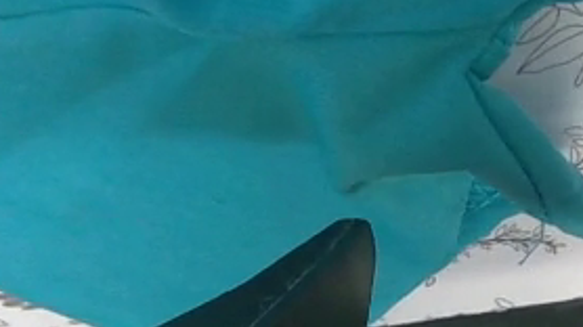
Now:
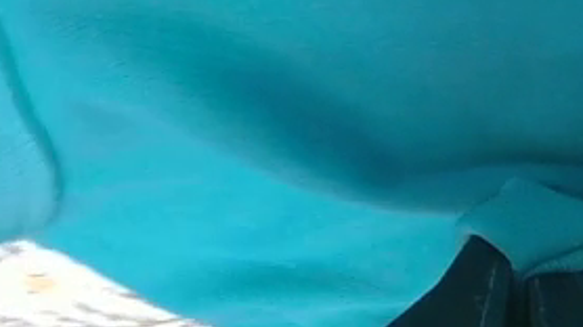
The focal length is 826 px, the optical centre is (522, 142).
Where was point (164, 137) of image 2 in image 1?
out of view
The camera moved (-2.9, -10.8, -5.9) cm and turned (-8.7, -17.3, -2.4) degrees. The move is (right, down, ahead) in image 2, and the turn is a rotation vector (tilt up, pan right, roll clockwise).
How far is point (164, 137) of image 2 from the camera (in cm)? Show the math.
Match in image 1: out of view, so can't triangulate
Estimated depth: about 15.6 cm
